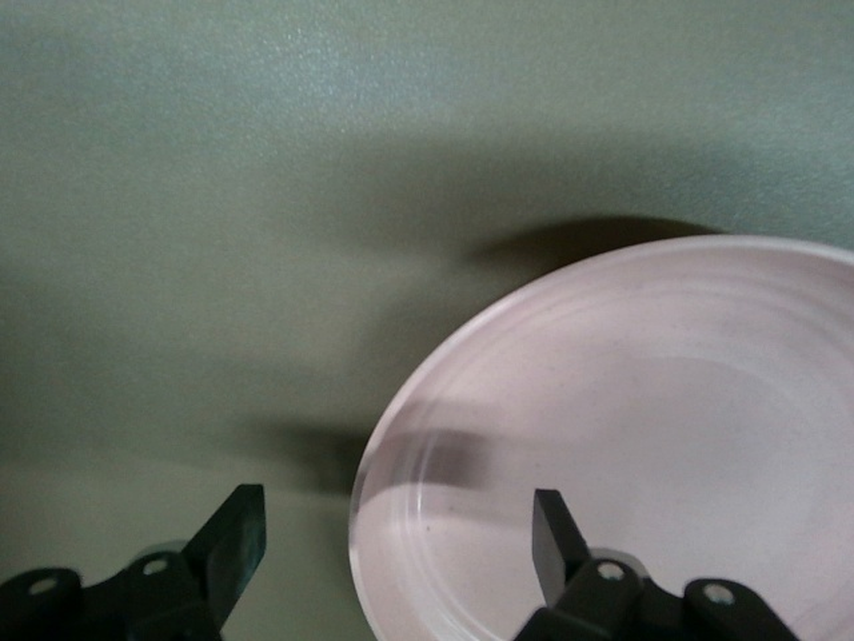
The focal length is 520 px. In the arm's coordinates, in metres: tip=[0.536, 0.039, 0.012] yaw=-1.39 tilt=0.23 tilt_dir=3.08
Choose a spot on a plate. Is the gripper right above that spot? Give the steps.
Plate: pixel (665, 381)
Going straight down, the gripper lands at: (400, 509)
Error right in the picture ≈ 0.083 m
Error up in the picture ≈ 0.043 m
Picture right, in the arm's axes = (cos(yaw), sin(yaw)) = (cos(-1.39), sin(-1.39)) = (0.180, -0.984)
Picture up, in the arm's axes = (-sin(yaw), cos(yaw)) = (0.984, 0.180)
Move = error right × picture right + error up × picture up = 0.083 × (0.180, -0.984) + 0.043 × (0.984, 0.180) = (0.057, -0.074) m
New position = tip + move = (0.536, 0.039) + (0.057, -0.074) = (0.593, -0.035) m
Distance to move = √(0.057² + (-0.074)²) = 0.093 m
Lined up (within 0.02 m)? 0.093 ≥ 0.02, so no
